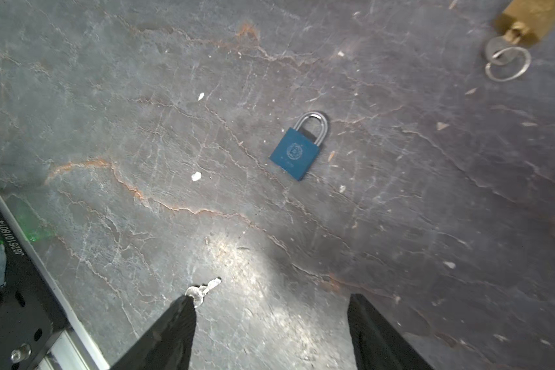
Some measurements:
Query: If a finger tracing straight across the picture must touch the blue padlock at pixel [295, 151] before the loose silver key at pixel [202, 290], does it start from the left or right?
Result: right
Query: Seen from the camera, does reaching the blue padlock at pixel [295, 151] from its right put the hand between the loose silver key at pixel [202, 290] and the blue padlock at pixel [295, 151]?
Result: no
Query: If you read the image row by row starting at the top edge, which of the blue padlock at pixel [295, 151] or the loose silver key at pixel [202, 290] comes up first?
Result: the blue padlock
